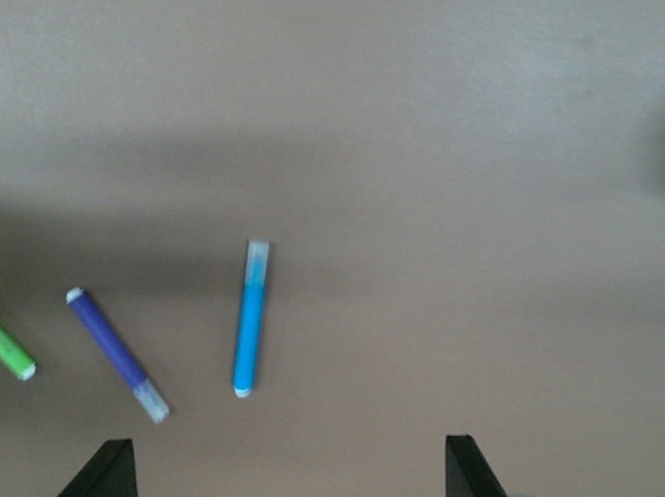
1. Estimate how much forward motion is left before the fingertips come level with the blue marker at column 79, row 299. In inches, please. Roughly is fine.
10
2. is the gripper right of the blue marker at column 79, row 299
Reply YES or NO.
YES
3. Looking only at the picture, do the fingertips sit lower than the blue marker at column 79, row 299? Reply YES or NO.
YES
